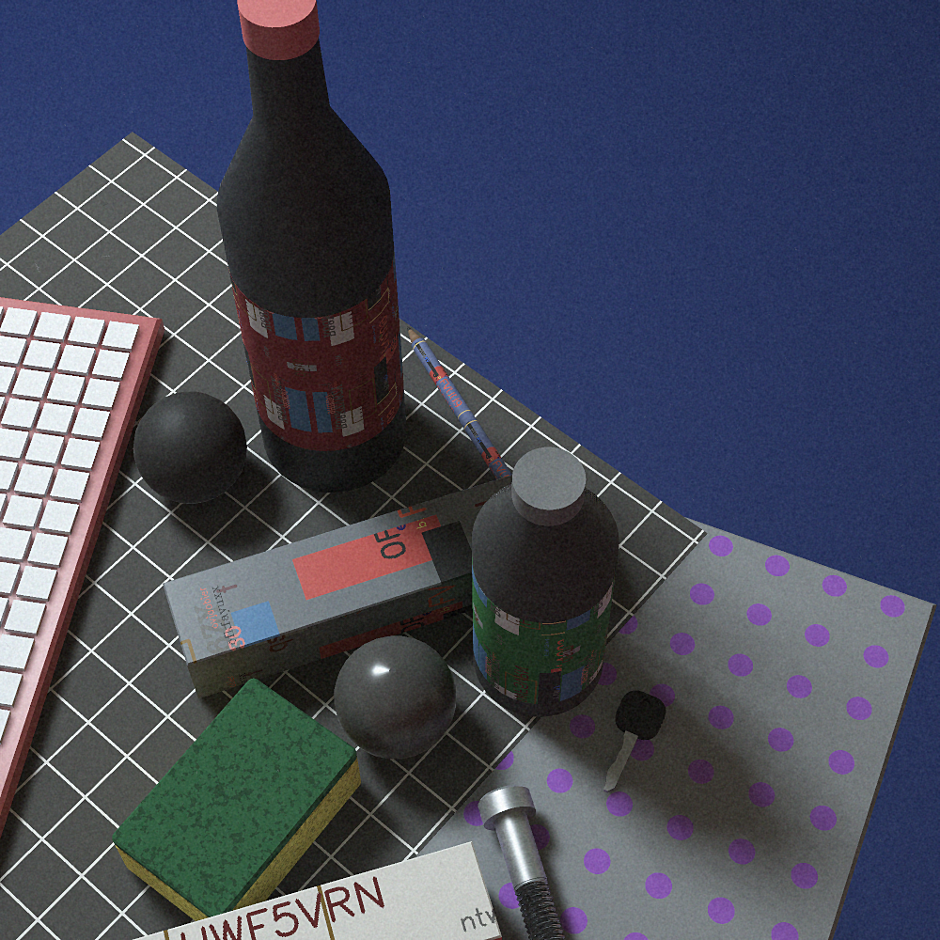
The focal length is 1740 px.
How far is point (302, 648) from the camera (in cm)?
83.1
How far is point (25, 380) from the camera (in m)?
0.916
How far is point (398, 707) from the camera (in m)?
0.778
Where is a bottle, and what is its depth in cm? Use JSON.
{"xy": [542, 586], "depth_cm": 72.9}
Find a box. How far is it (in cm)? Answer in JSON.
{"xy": [328, 591], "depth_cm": 82.4}
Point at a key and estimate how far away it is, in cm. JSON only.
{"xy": [634, 728], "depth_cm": 82.4}
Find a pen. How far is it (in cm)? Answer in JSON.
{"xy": [459, 406], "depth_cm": 91.6}
